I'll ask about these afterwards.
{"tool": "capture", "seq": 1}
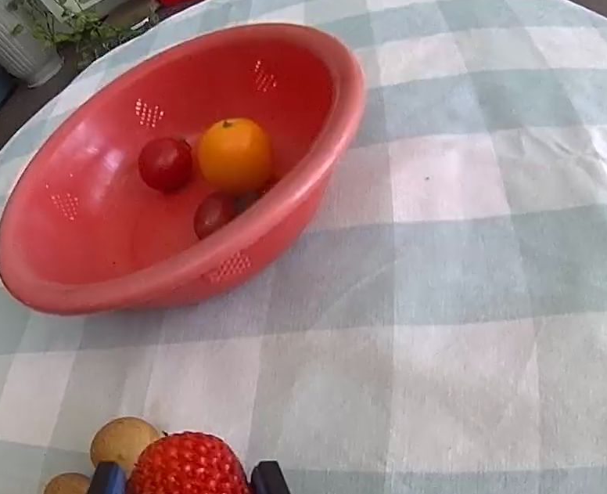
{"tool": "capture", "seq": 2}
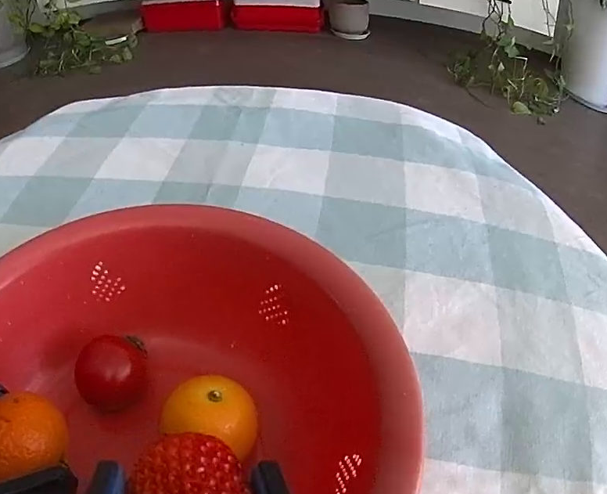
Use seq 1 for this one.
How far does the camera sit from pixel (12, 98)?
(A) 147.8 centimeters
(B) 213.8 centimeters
B
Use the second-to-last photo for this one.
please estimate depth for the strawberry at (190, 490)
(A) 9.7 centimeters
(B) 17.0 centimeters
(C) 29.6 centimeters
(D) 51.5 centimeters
A
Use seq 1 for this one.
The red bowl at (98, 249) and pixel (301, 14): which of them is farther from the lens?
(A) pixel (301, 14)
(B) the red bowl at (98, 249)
A
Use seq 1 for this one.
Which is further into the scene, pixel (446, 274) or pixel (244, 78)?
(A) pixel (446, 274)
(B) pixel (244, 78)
B
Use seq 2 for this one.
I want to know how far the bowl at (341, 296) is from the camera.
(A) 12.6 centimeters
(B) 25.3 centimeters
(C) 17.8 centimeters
C
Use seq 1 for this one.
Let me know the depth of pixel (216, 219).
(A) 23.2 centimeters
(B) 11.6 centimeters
A
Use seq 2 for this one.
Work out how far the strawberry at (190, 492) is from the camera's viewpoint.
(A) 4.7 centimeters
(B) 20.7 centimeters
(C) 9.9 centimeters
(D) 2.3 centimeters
C
